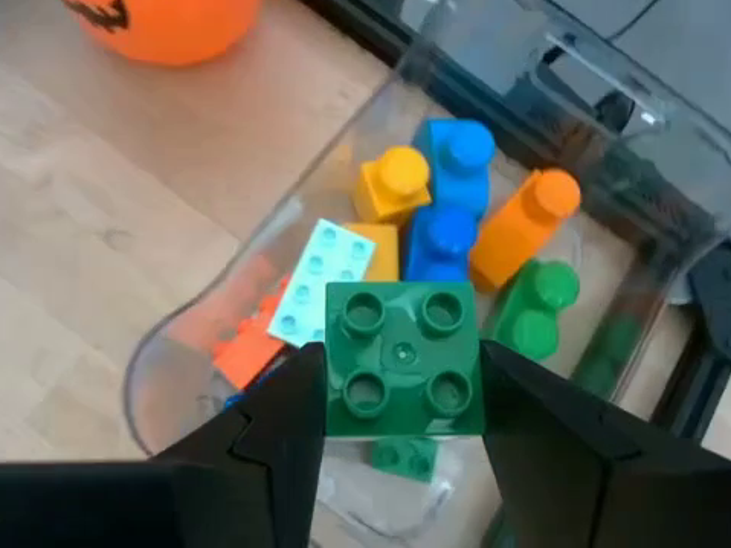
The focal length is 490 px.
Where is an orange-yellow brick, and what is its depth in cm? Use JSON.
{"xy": [394, 180], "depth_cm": 24.6}
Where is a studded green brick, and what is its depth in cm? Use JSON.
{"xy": [403, 455], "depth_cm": 24.6}
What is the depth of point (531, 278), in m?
0.269
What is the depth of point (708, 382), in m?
0.291
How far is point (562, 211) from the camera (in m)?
0.258
